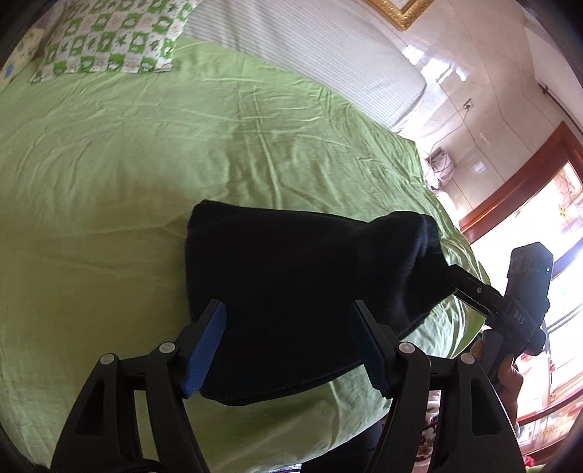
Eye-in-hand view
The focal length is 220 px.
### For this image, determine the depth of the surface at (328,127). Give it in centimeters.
45.2 cm

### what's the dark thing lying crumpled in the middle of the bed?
a piece of black fabric

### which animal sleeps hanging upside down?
a bat

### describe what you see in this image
A black gripper reaches over a bed with a light green sheet, where a piece of black cloth lies spread out, with a tiled floor off to the right.

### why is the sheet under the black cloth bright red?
It isn't red, the sheet is light green.

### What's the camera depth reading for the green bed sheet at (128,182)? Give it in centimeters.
18.5 cm

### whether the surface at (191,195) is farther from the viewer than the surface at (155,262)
yes

